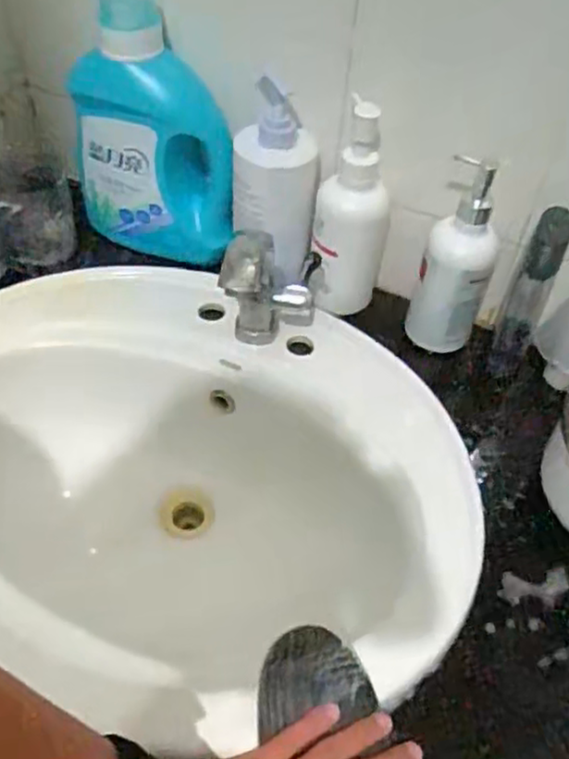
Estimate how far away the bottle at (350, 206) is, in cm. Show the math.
Opposite edges: (366, 100), (336, 316)
Real span ≈ 21.2 cm
Span in pixels = √((366 − 336)² + (316 − 100)²) = 218 px
Focal length ≈ 680 px
Distance = focal length × real span ÷ span in pixels = 680 × 21.2 ÷ 218 = 66.1 cm
